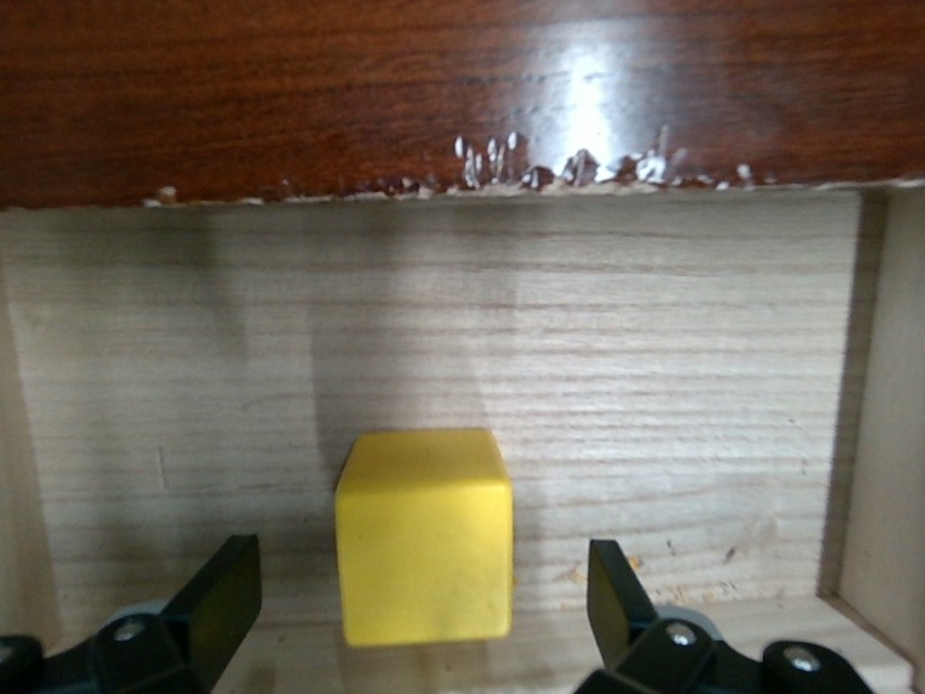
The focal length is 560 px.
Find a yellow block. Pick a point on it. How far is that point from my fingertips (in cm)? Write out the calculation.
Where the fingertips would meet: pixel (429, 553), depth ≈ 16.4 cm
Yellow block: pixel (422, 499), depth ≈ 15.5 cm
Forward = object depth - fingertip depth = 15.5 - 16.4 = -0.9 cm
Right of the fingertips ≈ -0.1 cm
Down from the fingertips ≈ -1.8 cm
Total distance = √(forward² + right² + down²) = √((-0.9)² + (-0.1)² + (-1.8)²) = 2.0 cm
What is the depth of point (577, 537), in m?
0.213
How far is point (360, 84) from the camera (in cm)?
10.0
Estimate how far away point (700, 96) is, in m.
0.104
